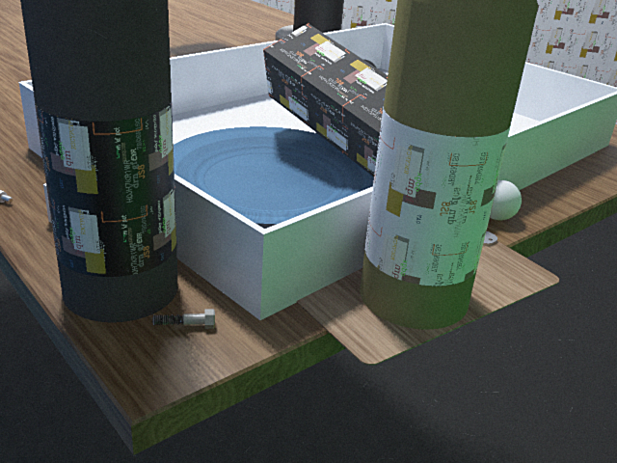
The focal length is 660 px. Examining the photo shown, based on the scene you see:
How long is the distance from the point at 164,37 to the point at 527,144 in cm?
43.0

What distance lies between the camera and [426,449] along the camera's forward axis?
1625 mm

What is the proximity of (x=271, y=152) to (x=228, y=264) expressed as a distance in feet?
0.898

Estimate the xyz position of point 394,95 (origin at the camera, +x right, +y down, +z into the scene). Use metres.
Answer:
(0.057, -0.089, 0.436)

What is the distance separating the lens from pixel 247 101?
913mm

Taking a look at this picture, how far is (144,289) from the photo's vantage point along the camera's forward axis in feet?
1.571

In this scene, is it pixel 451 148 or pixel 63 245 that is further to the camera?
pixel 63 245

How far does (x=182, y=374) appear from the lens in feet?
1.445

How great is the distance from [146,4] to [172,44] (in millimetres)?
801

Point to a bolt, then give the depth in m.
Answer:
[188, 319], 0.478 m

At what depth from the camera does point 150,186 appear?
0.445 metres

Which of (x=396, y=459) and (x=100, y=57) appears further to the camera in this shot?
(x=396, y=459)

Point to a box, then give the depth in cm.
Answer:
(329, 92), 67.0 cm

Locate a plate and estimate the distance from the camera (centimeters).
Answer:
(268, 171), 71.1 centimeters

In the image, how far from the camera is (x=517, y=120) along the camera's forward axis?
925 mm

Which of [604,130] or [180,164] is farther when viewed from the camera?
[604,130]

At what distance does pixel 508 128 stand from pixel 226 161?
1.188 feet

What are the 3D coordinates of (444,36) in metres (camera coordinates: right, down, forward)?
(0.081, -0.117, 0.395)

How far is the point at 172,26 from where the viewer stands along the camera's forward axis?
126.8 centimetres

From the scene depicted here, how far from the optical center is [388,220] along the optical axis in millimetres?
470

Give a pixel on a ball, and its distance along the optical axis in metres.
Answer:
(505, 201), 0.639 metres
